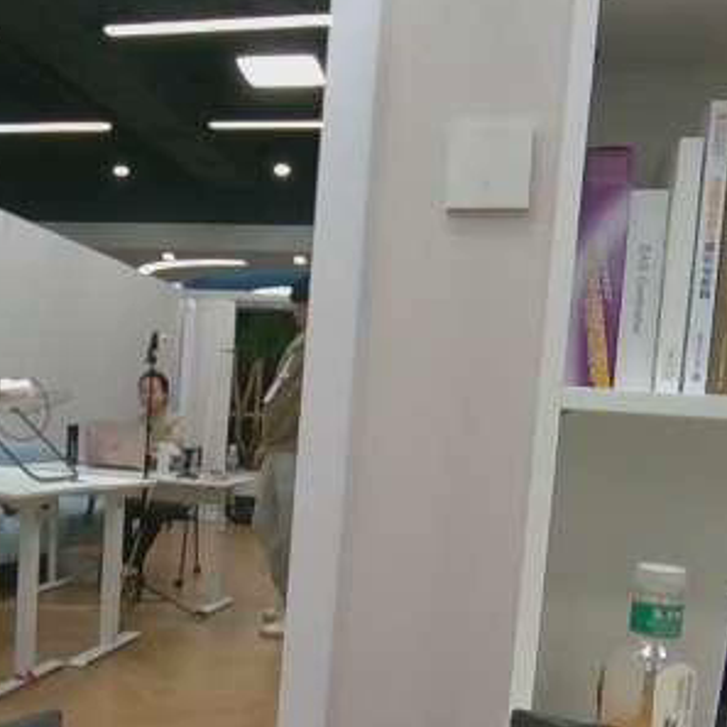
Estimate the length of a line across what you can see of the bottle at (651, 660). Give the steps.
Physical size ~ 6.3 cm
Opposite edges: (610, 655), (692, 665)
Size in the image = sqrt((692 - 610)**2 + (665 - 655)**2) = 83 px
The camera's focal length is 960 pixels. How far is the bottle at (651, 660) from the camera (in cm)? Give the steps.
Depth = focal length * physical size / size in the image = 960 * 6.3 / 83 = 72.9 cm
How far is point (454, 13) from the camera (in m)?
1.006
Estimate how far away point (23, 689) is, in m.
3.469
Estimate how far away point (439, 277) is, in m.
1.032
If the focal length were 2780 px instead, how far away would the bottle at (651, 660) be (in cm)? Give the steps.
Depth = focal length * physical size / size in the image = 2780 * 6.3 / 83 = 211.0 cm
